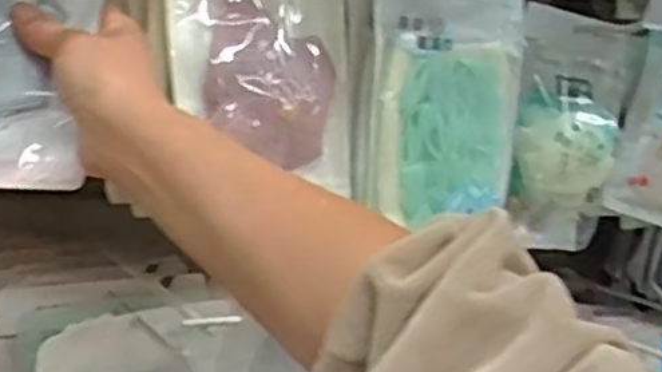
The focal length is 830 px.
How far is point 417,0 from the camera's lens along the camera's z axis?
0.60m

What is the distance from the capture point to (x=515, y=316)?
0.31 m

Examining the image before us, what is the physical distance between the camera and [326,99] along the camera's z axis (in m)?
0.60

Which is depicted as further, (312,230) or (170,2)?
(170,2)

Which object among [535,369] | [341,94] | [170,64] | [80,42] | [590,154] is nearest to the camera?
[535,369]

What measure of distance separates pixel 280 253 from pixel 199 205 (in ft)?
0.16

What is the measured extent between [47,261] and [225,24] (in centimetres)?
29.3

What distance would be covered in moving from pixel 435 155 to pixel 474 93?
63 mm

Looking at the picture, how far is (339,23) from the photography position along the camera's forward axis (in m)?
0.60

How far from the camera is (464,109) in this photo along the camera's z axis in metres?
0.65

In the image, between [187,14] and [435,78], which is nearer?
[187,14]

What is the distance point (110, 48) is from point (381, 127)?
9.17 inches

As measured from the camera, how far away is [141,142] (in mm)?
400

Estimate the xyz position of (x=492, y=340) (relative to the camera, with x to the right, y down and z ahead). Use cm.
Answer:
(5.6, 5.3, 30.2)

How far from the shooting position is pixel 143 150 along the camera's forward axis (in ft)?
1.31

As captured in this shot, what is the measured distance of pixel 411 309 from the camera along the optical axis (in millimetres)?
309

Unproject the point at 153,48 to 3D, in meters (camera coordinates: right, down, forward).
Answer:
(-0.107, -0.082, 0.490)

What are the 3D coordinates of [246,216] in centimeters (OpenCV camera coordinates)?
(-3.8, 1.4, 37.8)

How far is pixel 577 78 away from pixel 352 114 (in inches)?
10.98

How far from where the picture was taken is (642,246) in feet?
3.31

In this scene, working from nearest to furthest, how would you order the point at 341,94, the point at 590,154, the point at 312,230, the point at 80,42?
1. the point at 312,230
2. the point at 80,42
3. the point at 341,94
4. the point at 590,154

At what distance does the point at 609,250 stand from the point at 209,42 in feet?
2.29
